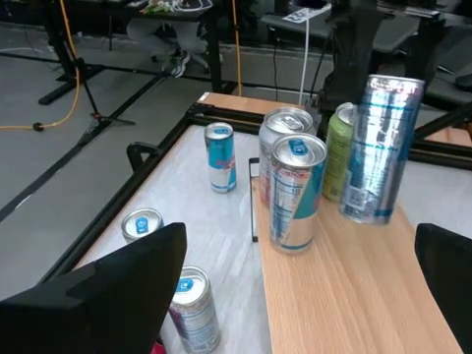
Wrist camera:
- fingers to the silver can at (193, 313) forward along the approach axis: 0.18 meters
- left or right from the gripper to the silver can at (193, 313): left
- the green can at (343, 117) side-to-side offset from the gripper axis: 0.07 meters to the right
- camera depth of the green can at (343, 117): 0.36 meters
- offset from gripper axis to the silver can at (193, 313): 0.09 meters to the left / 0.20 meters down
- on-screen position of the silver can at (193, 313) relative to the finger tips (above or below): below
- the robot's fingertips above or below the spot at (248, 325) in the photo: above
